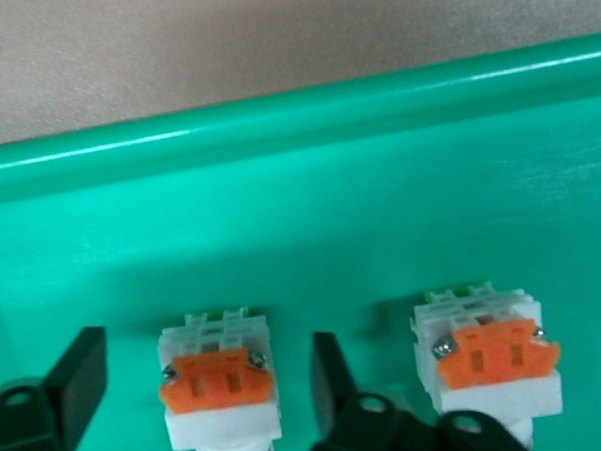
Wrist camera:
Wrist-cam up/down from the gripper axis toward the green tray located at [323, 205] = up
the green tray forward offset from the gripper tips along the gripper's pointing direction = 1 cm
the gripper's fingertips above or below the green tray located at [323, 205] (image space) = below
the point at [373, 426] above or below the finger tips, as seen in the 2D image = below
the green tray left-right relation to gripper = right
